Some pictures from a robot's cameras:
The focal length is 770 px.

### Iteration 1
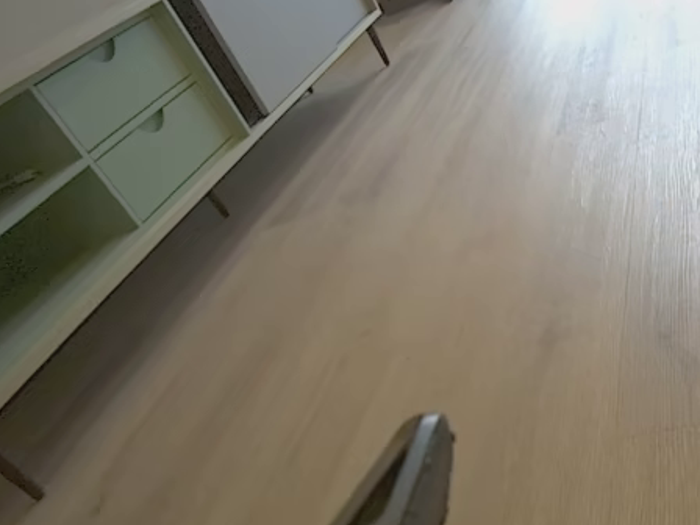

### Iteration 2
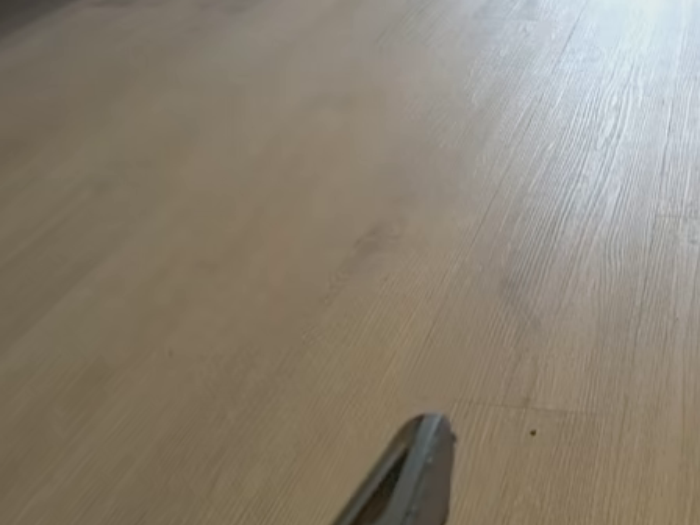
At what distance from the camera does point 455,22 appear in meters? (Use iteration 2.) 1.35 meters
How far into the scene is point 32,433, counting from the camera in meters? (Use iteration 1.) 1.65 meters

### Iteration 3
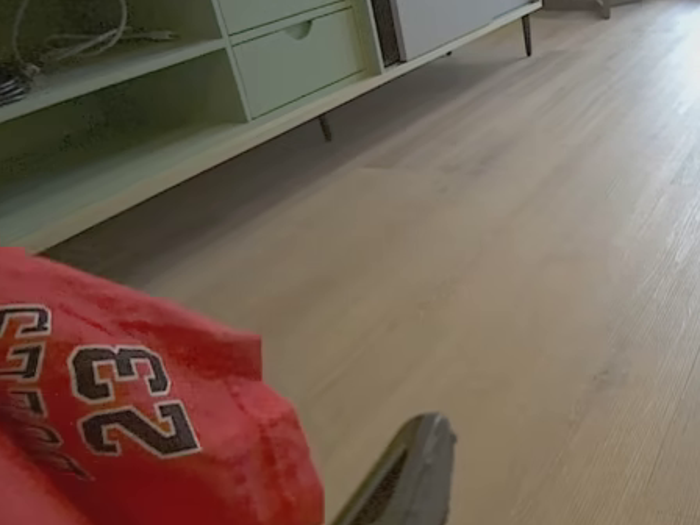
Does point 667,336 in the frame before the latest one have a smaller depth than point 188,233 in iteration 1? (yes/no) yes

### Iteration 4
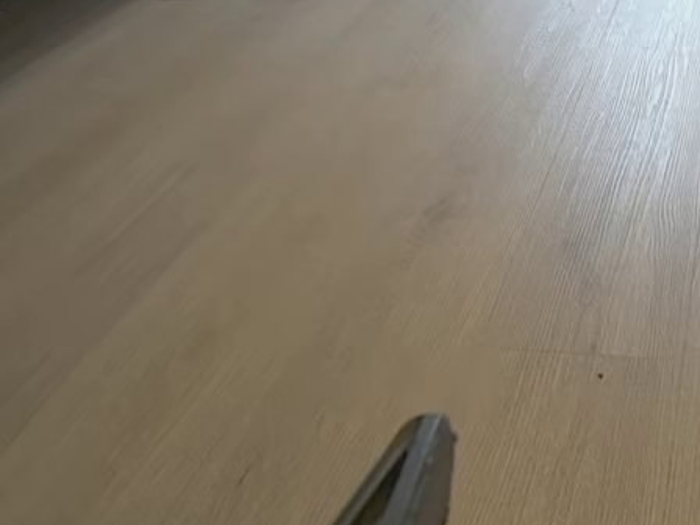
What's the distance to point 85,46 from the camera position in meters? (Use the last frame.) 1.61 meters
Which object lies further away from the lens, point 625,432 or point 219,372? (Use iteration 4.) point 219,372
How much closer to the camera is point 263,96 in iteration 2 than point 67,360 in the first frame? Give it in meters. 0.70 meters
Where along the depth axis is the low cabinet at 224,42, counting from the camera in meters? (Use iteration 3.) 1.58 meters
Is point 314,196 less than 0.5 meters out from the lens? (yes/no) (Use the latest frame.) no
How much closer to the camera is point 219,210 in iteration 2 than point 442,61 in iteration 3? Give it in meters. 1.82 meters
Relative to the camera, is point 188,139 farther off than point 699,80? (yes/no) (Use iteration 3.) no
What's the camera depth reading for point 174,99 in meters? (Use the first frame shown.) 1.86 meters
